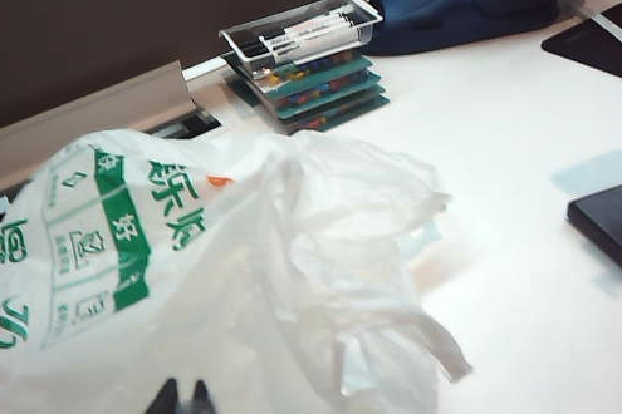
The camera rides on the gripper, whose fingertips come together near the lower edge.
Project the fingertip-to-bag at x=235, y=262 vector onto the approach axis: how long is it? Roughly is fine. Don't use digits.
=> nineteen centimetres
